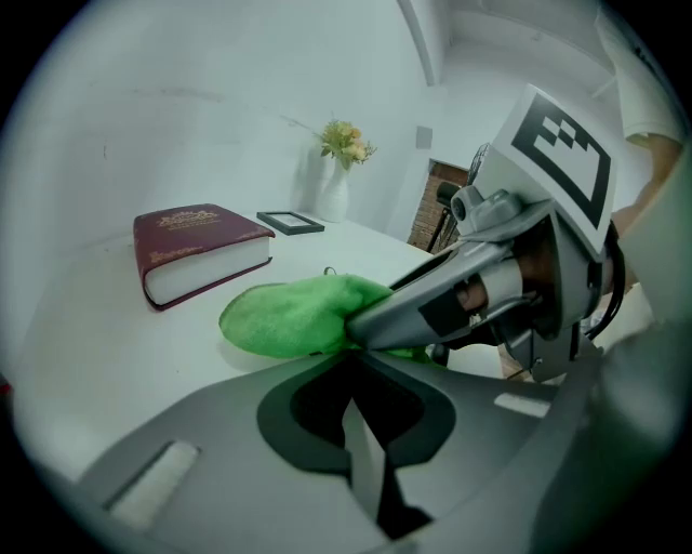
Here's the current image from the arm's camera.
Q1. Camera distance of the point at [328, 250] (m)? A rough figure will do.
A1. The depth is 0.31 m.

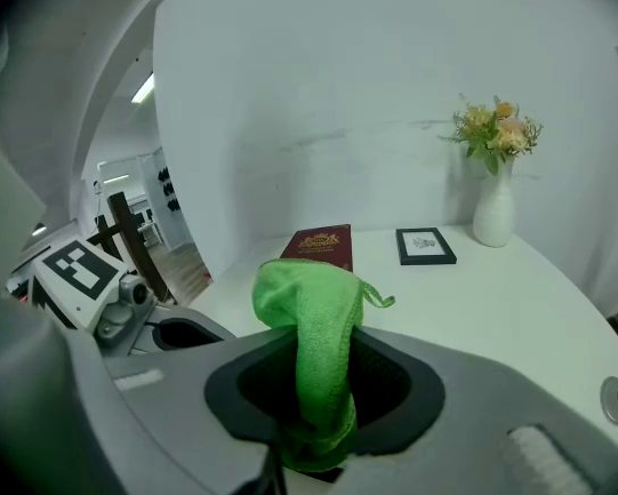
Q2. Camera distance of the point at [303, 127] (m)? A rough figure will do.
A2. The depth is 0.41 m.

